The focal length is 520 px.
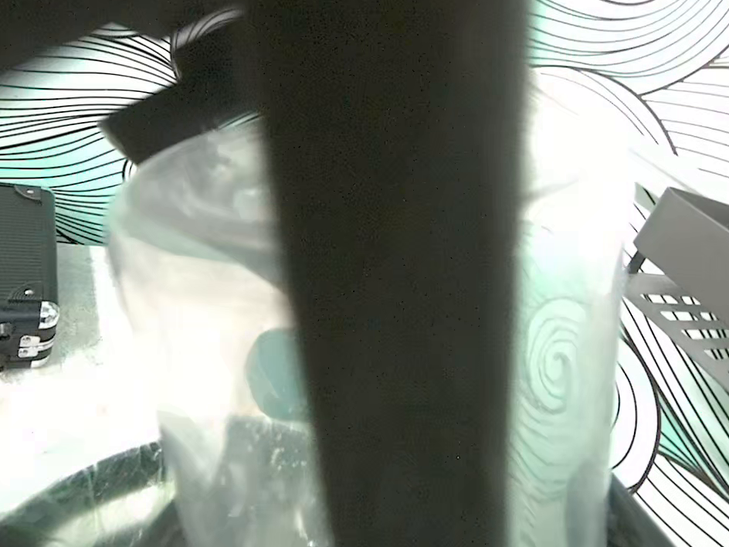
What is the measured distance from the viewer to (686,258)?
261 millimetres

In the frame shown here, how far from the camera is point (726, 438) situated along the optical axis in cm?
38.7

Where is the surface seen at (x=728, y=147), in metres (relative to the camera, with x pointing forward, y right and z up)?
(0.380, 0.284, 0.091)

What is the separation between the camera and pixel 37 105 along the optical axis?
0.563 metres

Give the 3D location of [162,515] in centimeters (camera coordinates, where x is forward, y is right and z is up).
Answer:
(7.3, -2.6, -2.8)

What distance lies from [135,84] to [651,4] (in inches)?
21.34

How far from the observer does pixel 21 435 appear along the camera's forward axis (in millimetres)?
448

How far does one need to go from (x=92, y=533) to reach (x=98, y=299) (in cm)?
45.1

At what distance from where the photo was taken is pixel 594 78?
475 millimetres

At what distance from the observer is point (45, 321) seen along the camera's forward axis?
0.476 meters

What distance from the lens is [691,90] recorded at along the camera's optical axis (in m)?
0.403

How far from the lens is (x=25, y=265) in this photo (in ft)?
1.658

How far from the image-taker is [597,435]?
0.197 ft

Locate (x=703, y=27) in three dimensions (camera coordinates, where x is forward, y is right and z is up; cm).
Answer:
(39.4, 28.2, 19.0)

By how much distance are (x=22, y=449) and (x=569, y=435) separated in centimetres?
48.9

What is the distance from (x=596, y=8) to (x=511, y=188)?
0.532 metres

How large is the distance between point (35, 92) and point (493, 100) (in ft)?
2.110

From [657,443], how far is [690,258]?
0.747 ft
